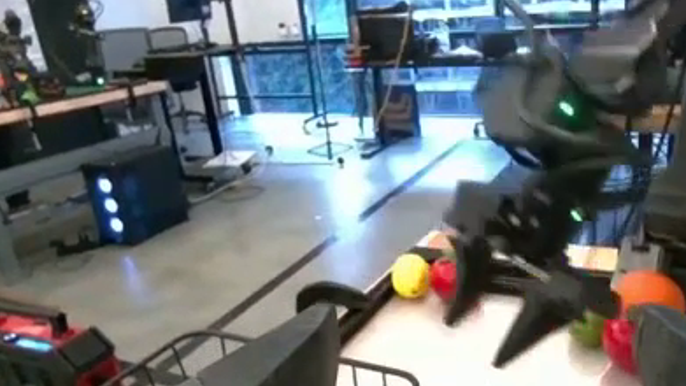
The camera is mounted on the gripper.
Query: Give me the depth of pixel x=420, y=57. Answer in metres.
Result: 4.373
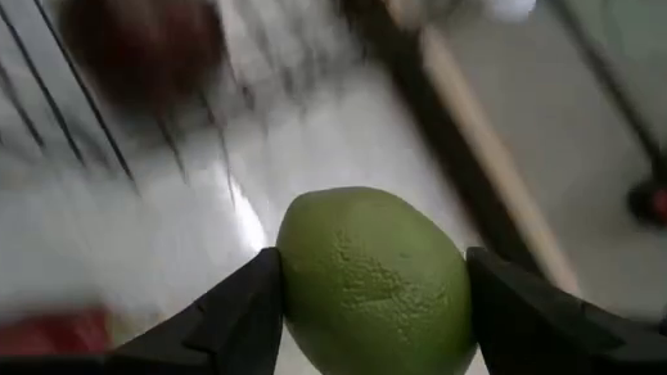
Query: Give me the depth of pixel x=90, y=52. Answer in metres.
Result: 0.219
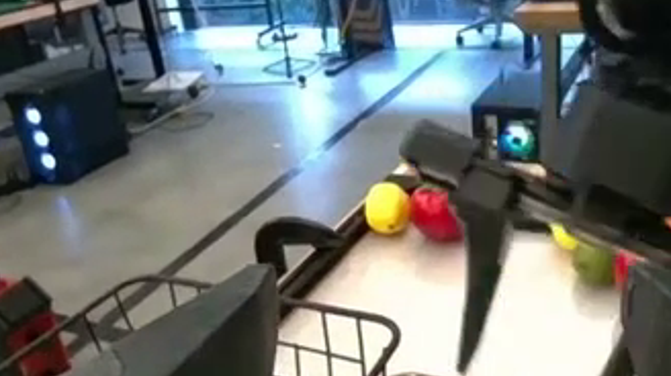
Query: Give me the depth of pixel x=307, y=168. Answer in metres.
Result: 3.279
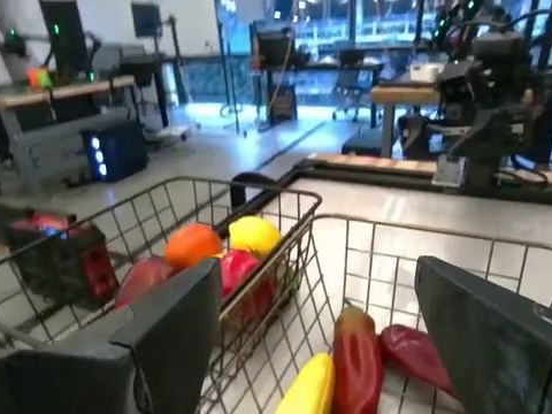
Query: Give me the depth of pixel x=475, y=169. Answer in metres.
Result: 0.680
